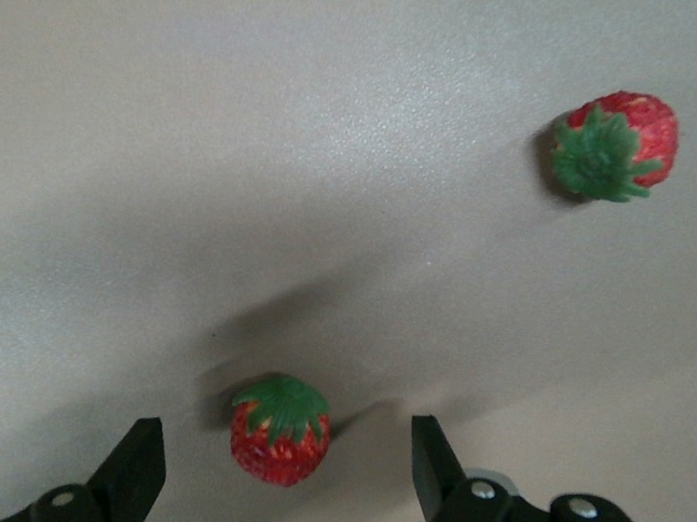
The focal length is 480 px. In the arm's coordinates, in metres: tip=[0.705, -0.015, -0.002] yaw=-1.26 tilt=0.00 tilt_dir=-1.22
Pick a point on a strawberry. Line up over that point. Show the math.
Strawberry: pixel (614, 152)
Going straight down, the gripper lands at: (287, 430)
Error right in the image ≈ 0.092 m
Error up in the image ≈ 0.090 m
Image right, in the arm's axes = (cos(yaw), sin(yaw)) = (cos(-1.26), sin(-1.26)) = (0.306, -0.952)
Image up, in the arm's axes = (-sin(yaw), cos(yaw)) = (0.952, 0.306)
Move = error right × image right + error up × image up = 0.092 × (0.306, -0.952) + 0.090 × (0.952, 0.306) = (0.114, -0.060) m
Target = tip + move = (0.705, -0.015) + (0.114, -0.060) = (0.819, -0.075) m
Distance to move = √(0.114² + (-0.060)²) = 0.129 m
Lined up already (within 0.02 m)? 0.129 ≥ 0.02, so no
